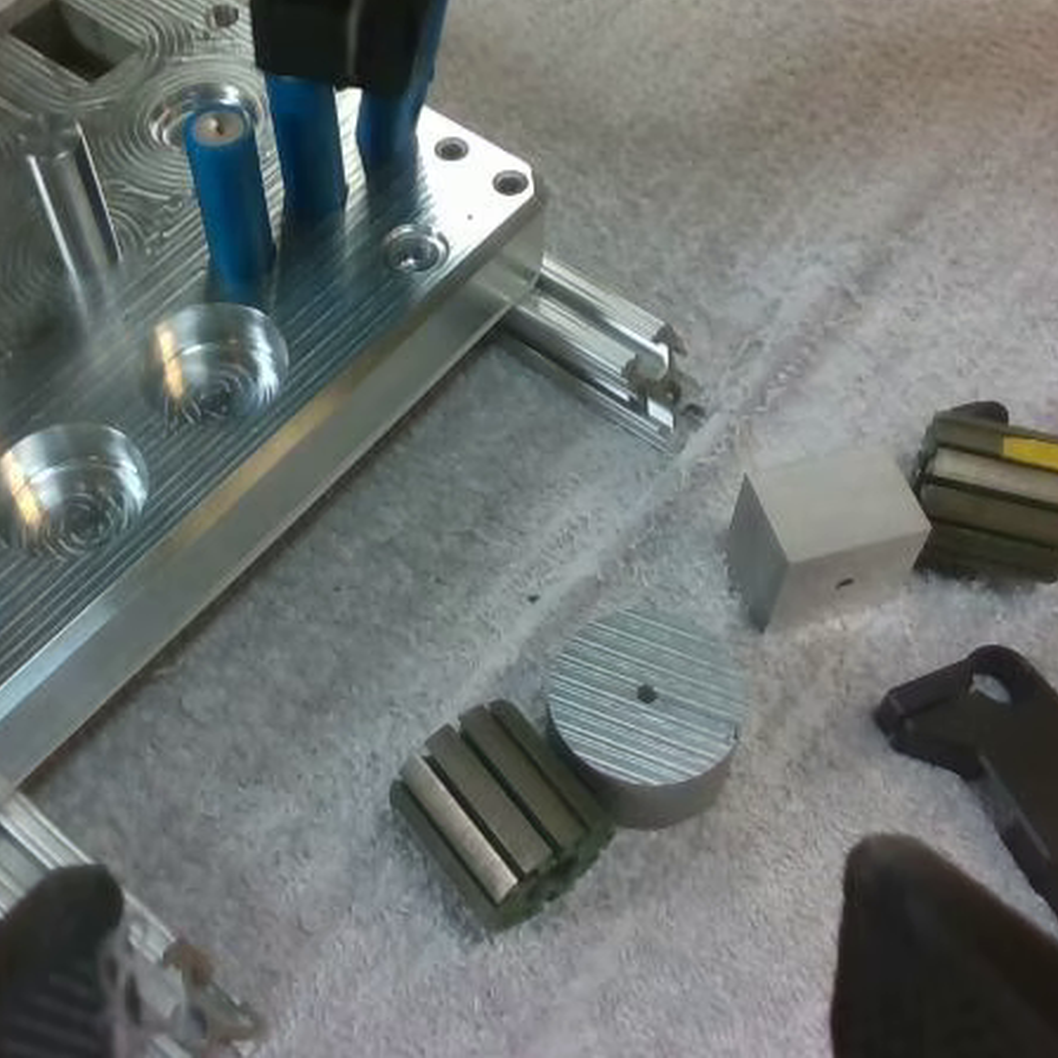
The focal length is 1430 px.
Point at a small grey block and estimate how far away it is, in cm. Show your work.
Location: (827, 532)
Opposite edges: (729, 557), (919, 509)
Size in pixels = √((919 − 729)² + (557 − 509)²) = 196 px
Physical size ≈ 5.1 cm
Depth = focal length × physical size ÷ size in pixels = 1430 × 5.1 ÷ 196 = 37.2 cm
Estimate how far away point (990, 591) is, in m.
0.39
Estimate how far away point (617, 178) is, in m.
0.48
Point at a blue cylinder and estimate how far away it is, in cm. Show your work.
Location: (218, 131)
Opposite edges: (213, 105), (248, 283)
Size in pixels = √((248 − 213)² + (283 − 105)²) = 181 px
Physical size ≈ 4.8 cm
Depth = focal length × physical size ÷ size in pixels = 1430 × 4.8 ÷ 181 = 37.9 cm
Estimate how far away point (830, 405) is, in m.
0.43
